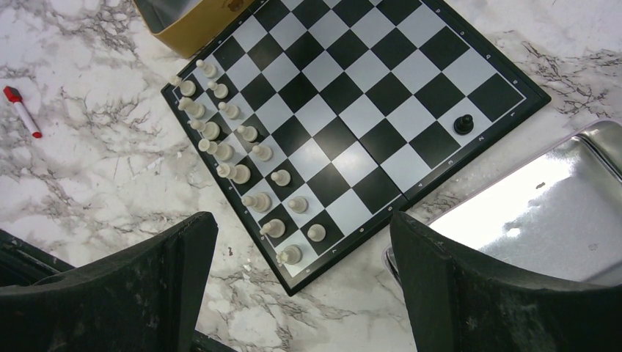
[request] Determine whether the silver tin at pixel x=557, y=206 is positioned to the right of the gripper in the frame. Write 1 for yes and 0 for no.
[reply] 1
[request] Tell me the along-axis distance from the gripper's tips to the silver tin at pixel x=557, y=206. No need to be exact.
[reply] Roughly 7 cm ahead of the tips.
